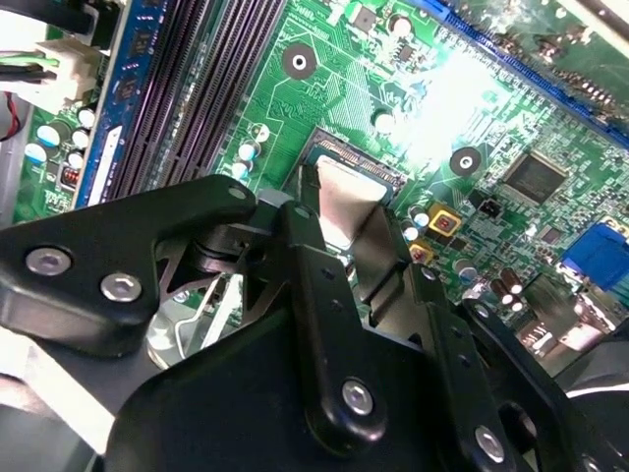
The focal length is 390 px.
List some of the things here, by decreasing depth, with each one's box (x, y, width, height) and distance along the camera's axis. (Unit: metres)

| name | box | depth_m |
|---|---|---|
| green motherboard | [14, 107, 66, 116] | 0.162 |
| green motherboard | [15, 0, 614, 301] | 0.158 |
| blue RAM stick | [406, 0, 223, 149] | 0.128 |
| white power connector | [15, 38, 88, 76] | 0.121 |
| blue RAM stick | [74, 0, 94, 207] | 0.113 |

